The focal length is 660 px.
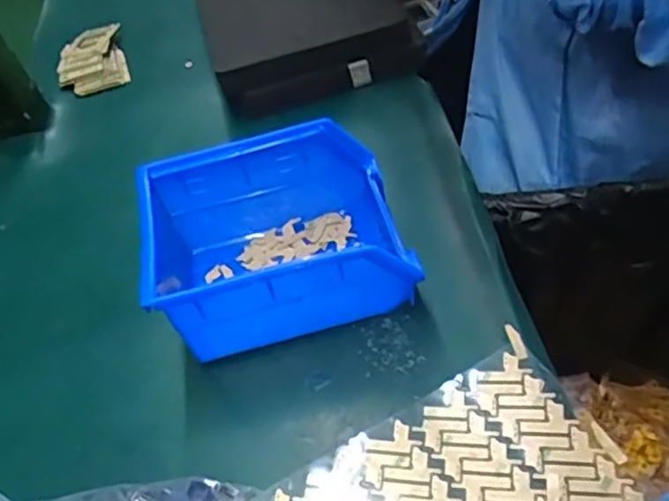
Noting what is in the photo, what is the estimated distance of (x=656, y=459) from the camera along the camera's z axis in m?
0.749

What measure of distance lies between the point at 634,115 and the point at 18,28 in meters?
0.580

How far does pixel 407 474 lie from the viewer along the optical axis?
0.314 m

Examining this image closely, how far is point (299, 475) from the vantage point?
0.324 m

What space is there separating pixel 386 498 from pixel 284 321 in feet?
0.345

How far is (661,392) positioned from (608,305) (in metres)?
0.236

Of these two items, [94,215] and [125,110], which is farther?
[125,110]

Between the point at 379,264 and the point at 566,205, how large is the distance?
362 mm

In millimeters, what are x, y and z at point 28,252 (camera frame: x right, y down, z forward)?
(-203, 1, 438)

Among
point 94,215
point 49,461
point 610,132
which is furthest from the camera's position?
point 610,132

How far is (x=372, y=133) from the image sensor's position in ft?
1.590

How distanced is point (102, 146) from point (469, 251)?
29.5 centimetres

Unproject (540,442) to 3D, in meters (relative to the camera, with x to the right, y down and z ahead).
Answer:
(0.097, 0.091, 0.311)

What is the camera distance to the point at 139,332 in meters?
0.389

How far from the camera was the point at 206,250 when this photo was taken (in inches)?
16.36

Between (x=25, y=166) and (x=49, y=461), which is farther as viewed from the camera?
(x=25, y=166)

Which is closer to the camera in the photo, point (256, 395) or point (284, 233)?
point (256, 395)

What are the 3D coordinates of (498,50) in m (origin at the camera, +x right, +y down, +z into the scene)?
(0.164, -0.200, 0.660)

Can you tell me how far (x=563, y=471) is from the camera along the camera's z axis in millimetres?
301

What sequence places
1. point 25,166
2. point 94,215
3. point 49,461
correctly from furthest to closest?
point 25,166, point 94,215, point 49,461

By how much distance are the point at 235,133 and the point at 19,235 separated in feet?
0.549

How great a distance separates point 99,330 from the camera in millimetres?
394

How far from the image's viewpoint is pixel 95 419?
352mm
